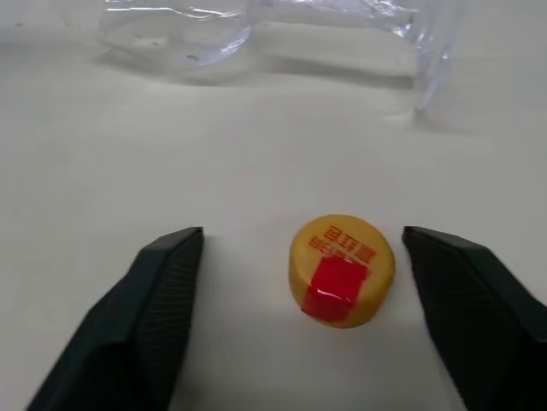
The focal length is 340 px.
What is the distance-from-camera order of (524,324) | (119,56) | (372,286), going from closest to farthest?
(524,324) < (372,286) < (119,56)

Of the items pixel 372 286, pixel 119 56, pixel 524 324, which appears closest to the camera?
pixel 524 324

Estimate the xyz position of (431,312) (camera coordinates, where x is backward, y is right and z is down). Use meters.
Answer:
(-0.081, 0.039, 0.026)

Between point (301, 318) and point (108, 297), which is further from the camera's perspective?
point (301, 318)

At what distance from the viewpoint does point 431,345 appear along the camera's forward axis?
0.09 meters

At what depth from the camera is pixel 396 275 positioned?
3.97 inches

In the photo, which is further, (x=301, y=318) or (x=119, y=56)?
(x=119, y=56)

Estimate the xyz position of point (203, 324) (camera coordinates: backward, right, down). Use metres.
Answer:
(-0.091, -0.018, 0.032)

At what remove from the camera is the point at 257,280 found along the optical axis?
0.327 ft

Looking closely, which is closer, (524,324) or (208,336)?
(524,324)

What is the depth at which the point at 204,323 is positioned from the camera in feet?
0.30

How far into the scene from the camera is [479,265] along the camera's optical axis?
7.0cm

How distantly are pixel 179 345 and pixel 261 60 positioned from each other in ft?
0.45

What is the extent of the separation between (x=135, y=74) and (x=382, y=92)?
0.388 feet

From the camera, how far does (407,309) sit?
95mm

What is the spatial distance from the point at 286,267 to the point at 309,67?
10.5 centimetres

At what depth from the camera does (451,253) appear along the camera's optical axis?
0.248 feet

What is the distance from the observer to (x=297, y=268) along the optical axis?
0.09m

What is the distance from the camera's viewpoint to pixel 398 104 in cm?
15.0

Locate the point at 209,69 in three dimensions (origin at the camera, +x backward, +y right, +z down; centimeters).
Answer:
(-16.3, -2.8, -6.6)

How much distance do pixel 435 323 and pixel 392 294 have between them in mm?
19
